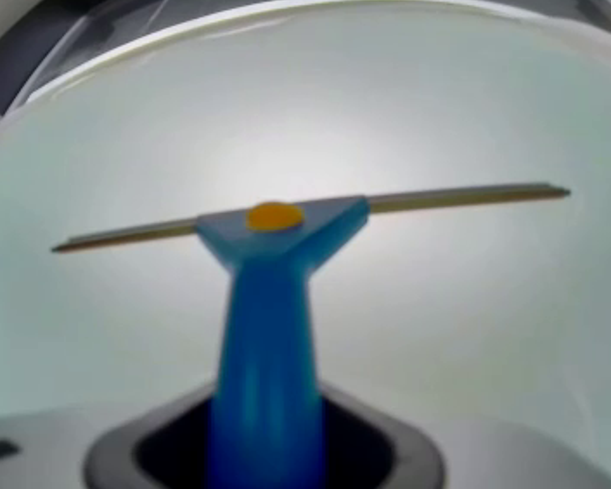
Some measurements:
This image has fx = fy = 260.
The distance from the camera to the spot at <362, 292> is 13cm.
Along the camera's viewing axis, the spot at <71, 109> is 23cm out.
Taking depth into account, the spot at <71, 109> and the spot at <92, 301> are 28cm apart.
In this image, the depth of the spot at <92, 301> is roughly 14cm.
